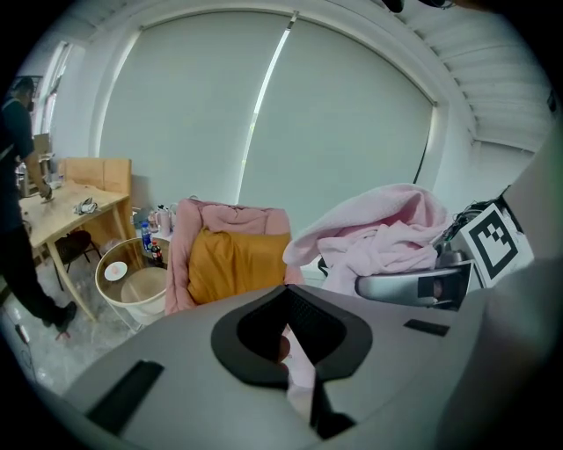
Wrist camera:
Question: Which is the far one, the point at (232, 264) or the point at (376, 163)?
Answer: The point at (376, 163).

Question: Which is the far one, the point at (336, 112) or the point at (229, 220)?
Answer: The point at (336, 112).

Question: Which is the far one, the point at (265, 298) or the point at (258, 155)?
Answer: The point at (258, 155).

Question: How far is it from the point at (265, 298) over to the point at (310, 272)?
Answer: 113.4 centimeters.

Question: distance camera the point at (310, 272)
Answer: 111.9 centimeters.

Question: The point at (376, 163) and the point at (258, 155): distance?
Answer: 105.2 centimeters.

